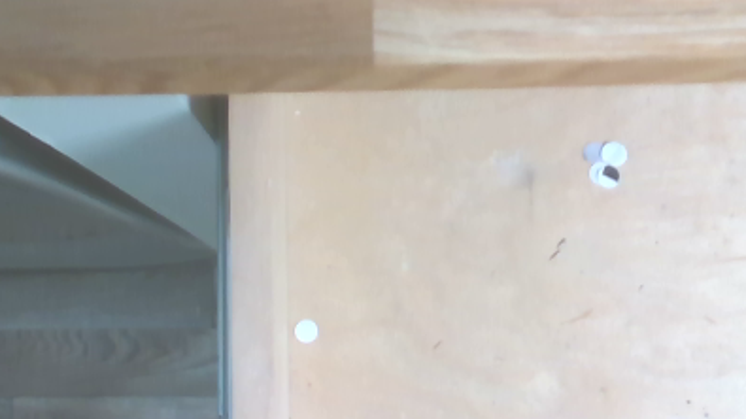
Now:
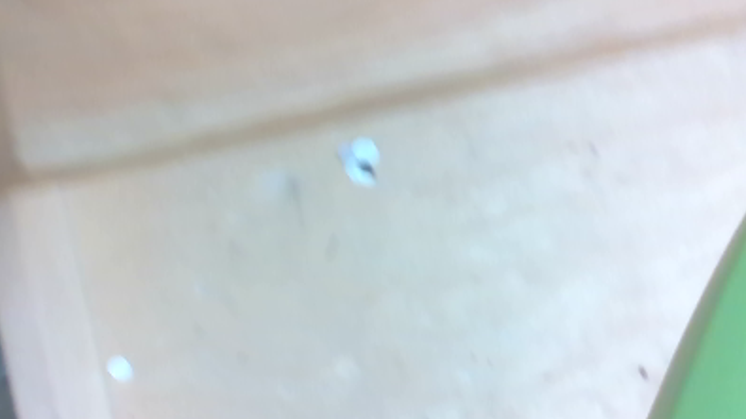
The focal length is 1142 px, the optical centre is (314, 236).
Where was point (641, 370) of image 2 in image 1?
out of view
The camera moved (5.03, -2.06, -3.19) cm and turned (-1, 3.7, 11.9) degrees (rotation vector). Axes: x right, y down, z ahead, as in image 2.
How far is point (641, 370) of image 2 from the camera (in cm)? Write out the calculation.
Same point in image 1: out of view, so can't triangulate
Depth by eye ≈ 43.7 cm
